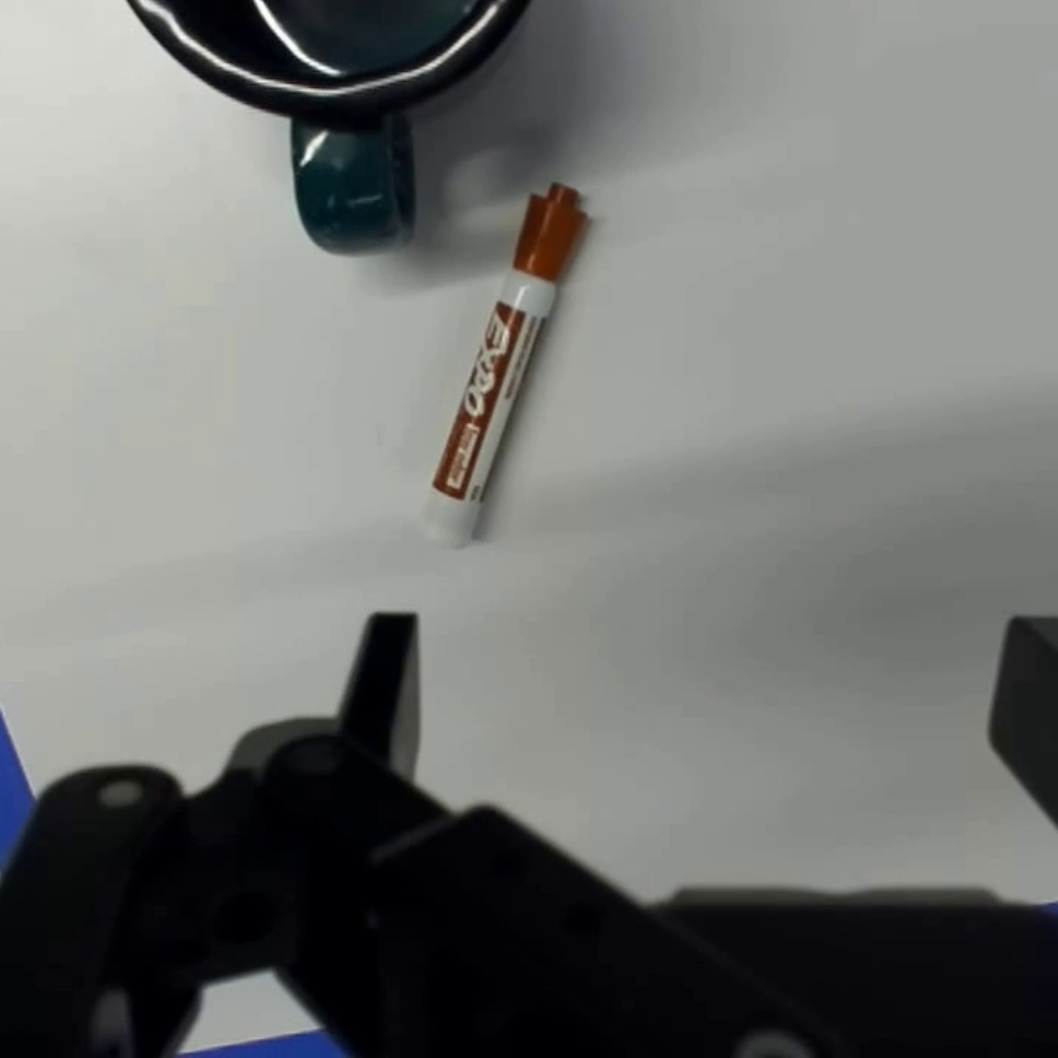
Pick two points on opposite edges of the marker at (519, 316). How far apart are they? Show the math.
Physical span ≈ 12.5 cm
Edges: (439, 541), (566, 187)
Span in the image = √((566 − 439)² + (541 − 187)²) = 376 px
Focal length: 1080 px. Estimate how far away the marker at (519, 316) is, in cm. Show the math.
Distance = focal length × physical span ÷ span in the image = 1080 × 12.5 ÷ 376 = 35.9 cm
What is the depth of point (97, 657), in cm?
39.8
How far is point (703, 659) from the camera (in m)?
0.393
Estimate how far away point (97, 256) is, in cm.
35.3
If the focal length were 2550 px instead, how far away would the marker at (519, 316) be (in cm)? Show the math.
Distance = focal length × physical span ÷ span in the image = 2550 × 12.5 ÷ 376 = 84.8 cm
